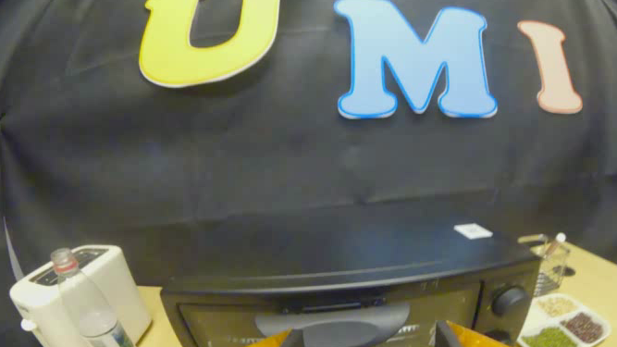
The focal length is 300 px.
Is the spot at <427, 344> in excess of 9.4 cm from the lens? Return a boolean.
True
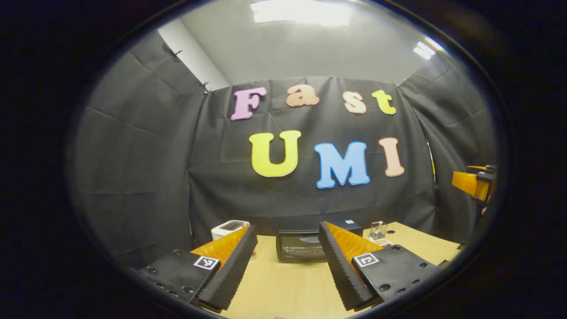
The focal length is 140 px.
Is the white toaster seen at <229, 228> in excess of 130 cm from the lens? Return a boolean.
False
